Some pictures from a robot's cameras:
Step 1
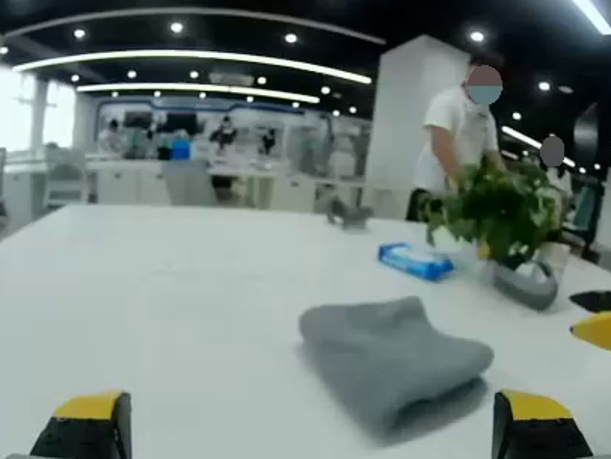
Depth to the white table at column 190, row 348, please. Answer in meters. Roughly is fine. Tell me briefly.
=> 0.33 m, roughly.
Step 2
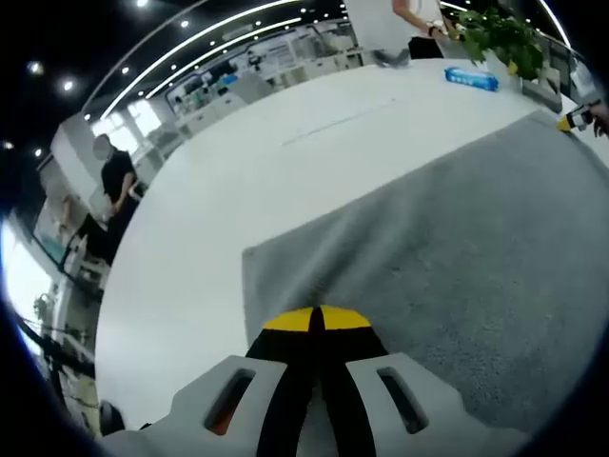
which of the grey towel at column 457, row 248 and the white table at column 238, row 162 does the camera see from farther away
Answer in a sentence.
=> My answer is the white table.
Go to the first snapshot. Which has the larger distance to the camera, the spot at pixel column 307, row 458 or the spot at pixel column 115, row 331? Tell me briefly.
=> The spot at pixel column 115, row 331.
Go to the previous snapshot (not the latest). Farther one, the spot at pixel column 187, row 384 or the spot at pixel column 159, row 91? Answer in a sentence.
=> That's the spot at pixel column 159, row 91.
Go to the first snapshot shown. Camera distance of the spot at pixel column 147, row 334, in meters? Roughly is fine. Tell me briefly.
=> Roughly 0.34 m.
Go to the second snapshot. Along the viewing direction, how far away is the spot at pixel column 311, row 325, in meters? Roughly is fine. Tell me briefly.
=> Roughly 0.10 m.
